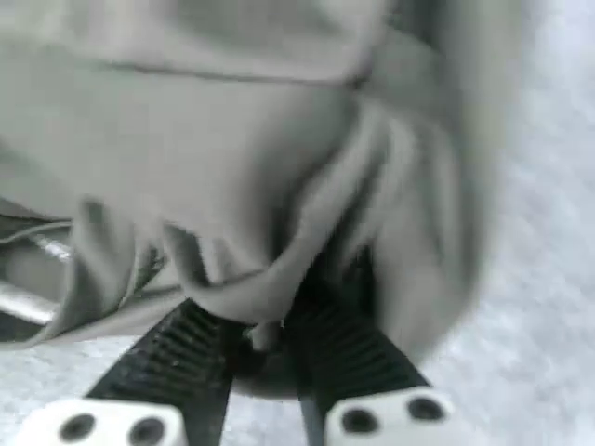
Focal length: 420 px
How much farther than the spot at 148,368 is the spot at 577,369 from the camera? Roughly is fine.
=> Approximately 4 inches
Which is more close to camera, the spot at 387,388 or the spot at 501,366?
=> The spot at 387,388
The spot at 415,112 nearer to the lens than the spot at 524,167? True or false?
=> True
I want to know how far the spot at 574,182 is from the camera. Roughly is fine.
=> Approximately 6 inches
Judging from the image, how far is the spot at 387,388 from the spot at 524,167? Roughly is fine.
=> Approximately 4 inches
